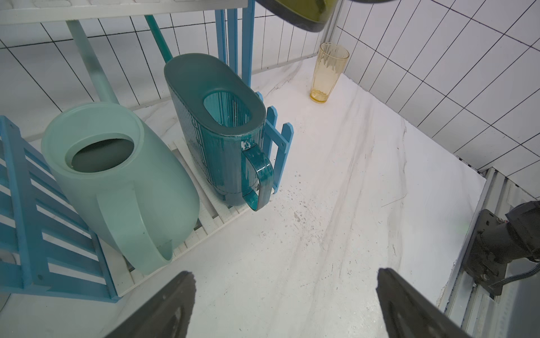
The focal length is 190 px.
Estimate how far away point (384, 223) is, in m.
0.407
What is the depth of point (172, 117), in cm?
44.8
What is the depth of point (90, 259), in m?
0.237
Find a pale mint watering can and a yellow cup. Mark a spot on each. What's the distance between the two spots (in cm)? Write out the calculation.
Pale mint watering can: pixel (126, 184), depth ~ 18.0 cm
Yellow cup: pixel (332, 57), depth ~ 47.3 cm
Offset in the image plane ~ 39.5 cm
Depth offset = 47.3 - 18.0 = 29.3 cm
Total distance = sqrt(offset in the image plane**2 + depth offset**2) = sqrt(39.5**2 + 29.3**2) = 49.2 cm
